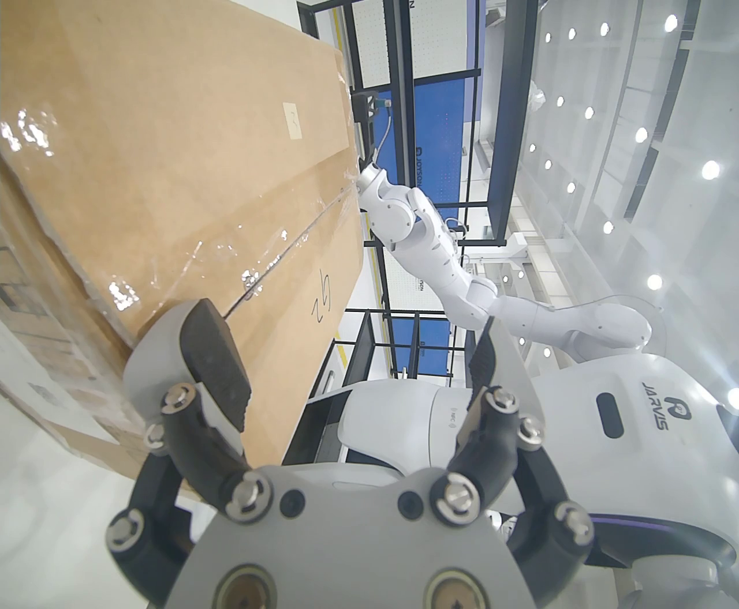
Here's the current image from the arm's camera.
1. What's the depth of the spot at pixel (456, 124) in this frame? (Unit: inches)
Around 96.3 inches.
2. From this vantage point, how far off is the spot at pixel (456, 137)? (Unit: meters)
I'd estimate 2.515 meters.
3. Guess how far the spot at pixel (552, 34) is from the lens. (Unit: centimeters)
I'd estimate 389.0 centimeters.
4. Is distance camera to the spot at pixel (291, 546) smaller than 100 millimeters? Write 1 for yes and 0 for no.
1
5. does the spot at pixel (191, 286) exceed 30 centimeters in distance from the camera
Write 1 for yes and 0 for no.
0
